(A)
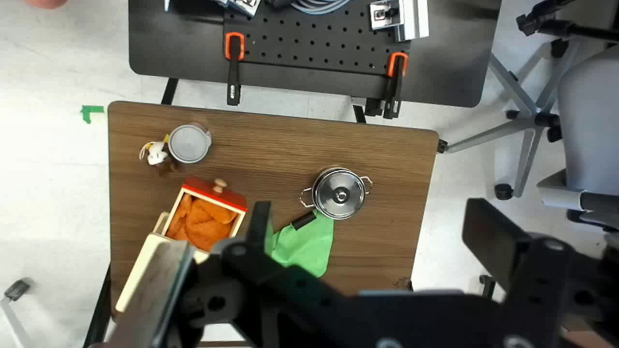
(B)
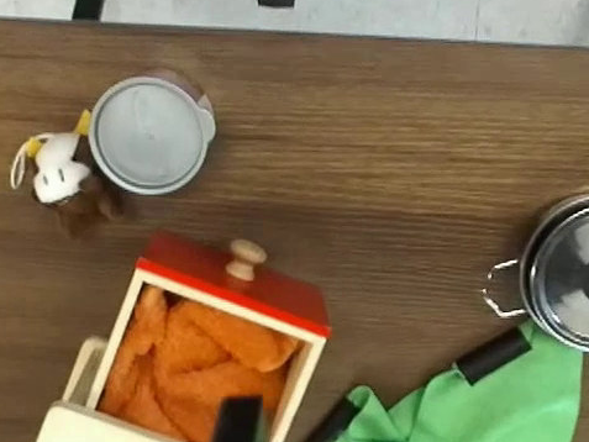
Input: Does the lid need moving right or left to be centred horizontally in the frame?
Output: right
